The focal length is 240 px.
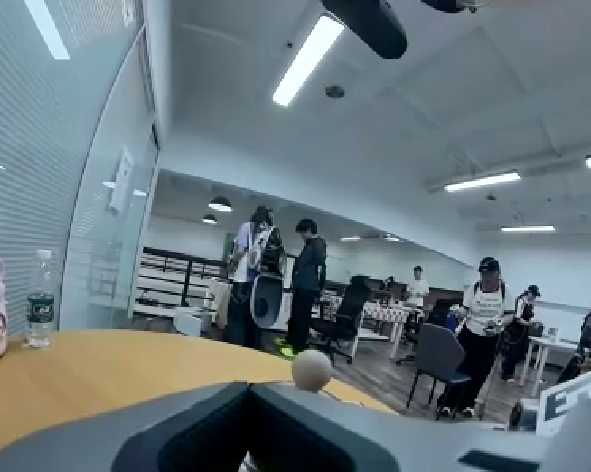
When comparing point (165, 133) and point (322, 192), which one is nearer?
point (165, 133)

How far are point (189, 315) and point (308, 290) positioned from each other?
4.891ft

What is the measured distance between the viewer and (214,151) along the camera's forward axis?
334.9 centimetres

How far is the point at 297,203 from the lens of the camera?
393.4 cm

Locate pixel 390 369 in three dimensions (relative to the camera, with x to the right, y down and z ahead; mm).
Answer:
(1340, 1736, 2878)

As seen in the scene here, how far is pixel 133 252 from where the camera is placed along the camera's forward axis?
245.2cm

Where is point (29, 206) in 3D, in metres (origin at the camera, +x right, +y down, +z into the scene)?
(-0.909, -0.145, 0.527)

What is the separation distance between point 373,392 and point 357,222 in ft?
9.76

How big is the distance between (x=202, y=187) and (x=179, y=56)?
10.622 feet

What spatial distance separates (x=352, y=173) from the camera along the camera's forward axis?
443.8 centimetres

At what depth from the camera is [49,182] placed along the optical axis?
2.089ft

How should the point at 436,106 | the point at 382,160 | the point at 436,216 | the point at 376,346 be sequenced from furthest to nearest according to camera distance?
1. the point at 436,216
2. the point at 382,160
3. the point at 376,346
4. the point at 436,106

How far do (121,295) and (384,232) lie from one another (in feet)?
14.98

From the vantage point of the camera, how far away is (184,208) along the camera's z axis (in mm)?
5158

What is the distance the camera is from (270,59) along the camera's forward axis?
274.9 centimetres

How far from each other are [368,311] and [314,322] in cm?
79.6

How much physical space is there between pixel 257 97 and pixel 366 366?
4113 mm

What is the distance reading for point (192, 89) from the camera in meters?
3.12

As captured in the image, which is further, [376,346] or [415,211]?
[415,211]

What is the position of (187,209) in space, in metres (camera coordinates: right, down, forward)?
(-2.469, -0.662, 5.186)

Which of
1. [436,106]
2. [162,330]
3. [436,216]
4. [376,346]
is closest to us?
[162,330]

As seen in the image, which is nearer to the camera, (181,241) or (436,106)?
(436,106)

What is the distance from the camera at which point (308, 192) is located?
4.01 m
